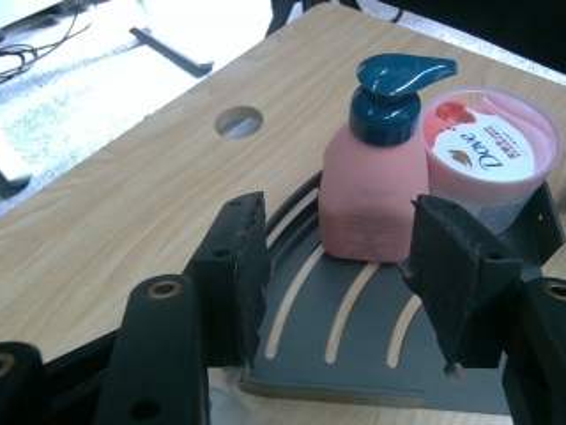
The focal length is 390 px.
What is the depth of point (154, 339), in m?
0.06
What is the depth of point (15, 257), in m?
0.31
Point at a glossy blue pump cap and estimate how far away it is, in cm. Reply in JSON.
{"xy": [393, 75], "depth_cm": 18.8}
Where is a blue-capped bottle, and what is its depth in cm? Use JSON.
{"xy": [375, 176], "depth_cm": 21.7}
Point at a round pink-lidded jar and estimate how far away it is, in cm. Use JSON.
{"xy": [490, 135], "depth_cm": 26.5}
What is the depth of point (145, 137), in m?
0.39
